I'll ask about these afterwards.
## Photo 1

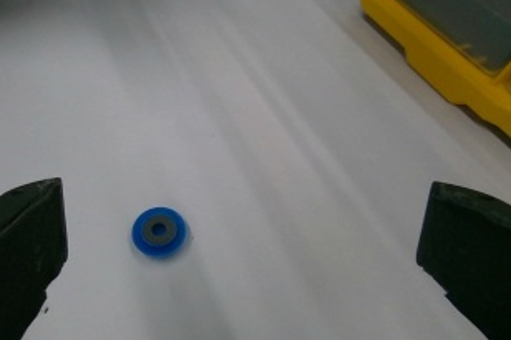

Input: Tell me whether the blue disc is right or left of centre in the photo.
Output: left
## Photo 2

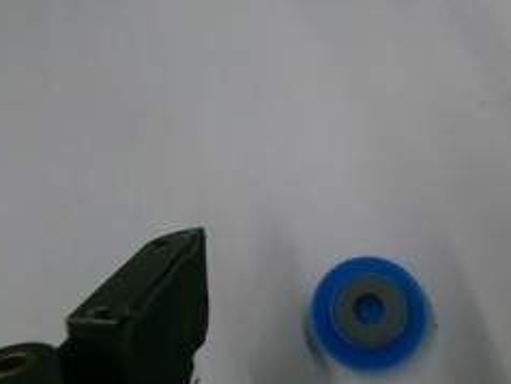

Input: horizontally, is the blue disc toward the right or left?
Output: right
